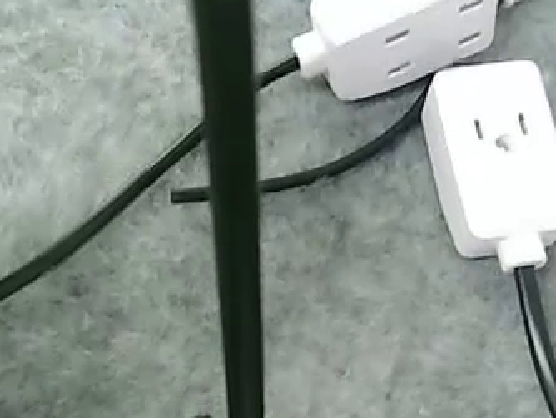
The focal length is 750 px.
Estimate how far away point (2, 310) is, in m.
0.218
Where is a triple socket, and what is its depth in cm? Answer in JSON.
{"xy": [398, 34], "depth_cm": 20.4}
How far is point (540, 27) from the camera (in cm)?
24.2
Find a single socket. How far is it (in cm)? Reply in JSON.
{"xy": [501, 150], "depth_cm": 20.3}
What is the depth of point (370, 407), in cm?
20.8
